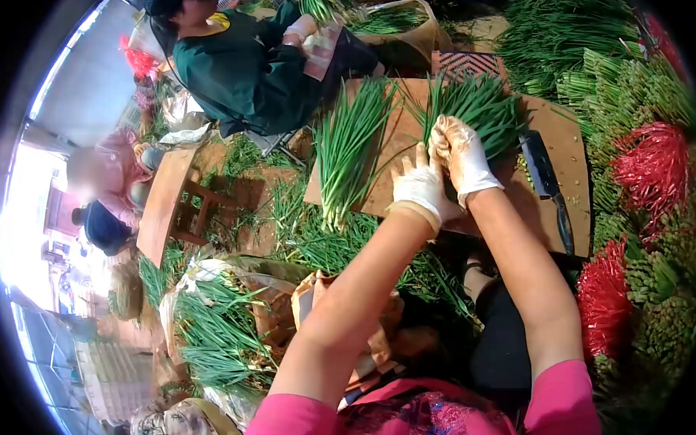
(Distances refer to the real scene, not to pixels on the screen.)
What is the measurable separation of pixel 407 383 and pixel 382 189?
0.394 m

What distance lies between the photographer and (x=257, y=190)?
4.029 ft

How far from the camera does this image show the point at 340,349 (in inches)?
9.15

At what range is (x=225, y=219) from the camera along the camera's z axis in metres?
1.254

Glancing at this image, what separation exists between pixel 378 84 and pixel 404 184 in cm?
39.0

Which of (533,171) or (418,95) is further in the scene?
(418,95)

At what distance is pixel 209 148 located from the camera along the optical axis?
61.15 inches

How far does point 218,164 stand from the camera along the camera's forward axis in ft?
4.668

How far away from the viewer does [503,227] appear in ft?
0.785

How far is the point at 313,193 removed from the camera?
21.73 inches

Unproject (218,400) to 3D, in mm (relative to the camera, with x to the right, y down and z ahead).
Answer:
(-453, 623, 540)

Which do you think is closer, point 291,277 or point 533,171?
point 533,171

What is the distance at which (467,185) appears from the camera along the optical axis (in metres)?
0.265

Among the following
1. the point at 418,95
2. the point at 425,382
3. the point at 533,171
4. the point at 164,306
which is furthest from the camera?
the point at 164,306

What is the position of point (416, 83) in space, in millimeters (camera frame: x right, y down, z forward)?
(182, -362, 548)

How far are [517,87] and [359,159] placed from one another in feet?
3.365

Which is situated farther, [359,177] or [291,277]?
[291,277]

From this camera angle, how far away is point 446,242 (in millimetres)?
697

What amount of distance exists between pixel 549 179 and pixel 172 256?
1.949 metres

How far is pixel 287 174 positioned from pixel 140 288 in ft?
5.794

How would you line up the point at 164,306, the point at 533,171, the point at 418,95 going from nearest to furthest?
1. the point at 533,171
2. the point at 418,95
3. the point at 164,306

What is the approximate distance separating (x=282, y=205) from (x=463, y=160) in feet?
3.171

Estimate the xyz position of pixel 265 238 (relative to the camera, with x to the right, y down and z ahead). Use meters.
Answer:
(-0.402, 0.100, 1.113)
